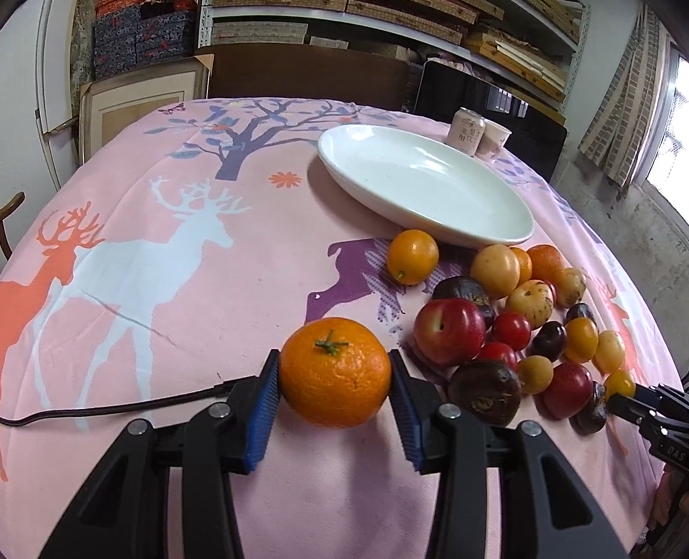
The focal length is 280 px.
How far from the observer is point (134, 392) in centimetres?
10.4

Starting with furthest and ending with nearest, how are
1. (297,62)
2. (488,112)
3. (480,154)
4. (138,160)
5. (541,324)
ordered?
(488,112) > (297,62) > (480,154) > (138,160) > (541,324)

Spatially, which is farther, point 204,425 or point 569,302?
point 569,302

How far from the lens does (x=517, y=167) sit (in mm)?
516

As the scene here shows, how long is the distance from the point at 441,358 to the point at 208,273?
0.494ft

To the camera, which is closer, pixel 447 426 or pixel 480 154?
pixel 447 426

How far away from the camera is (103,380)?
0.10 metres

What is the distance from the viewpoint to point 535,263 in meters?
0.21

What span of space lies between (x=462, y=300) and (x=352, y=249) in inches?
3.79

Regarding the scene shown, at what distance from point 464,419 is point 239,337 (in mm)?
119

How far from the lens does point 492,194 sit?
0.33 meters

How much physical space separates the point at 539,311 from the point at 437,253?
8.9 centimetres

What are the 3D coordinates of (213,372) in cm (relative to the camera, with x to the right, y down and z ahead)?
(-6.6, 4.7, 12.6)

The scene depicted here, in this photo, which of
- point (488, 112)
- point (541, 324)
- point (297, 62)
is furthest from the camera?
point (488, 112)

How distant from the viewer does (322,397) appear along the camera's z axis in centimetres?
9.0

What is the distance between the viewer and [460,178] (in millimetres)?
352

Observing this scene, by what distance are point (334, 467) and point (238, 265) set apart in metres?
0.14

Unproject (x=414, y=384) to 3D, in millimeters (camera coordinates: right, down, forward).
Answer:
(25, 37, 93)

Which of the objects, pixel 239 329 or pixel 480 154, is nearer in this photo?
pixel 239 329

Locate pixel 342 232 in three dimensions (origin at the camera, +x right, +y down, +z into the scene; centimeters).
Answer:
(-0.1, -3.8, 22.6)

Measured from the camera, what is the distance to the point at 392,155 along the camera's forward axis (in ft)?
1.15

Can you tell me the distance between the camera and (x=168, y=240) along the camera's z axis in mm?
177

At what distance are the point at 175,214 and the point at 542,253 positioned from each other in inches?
12.72
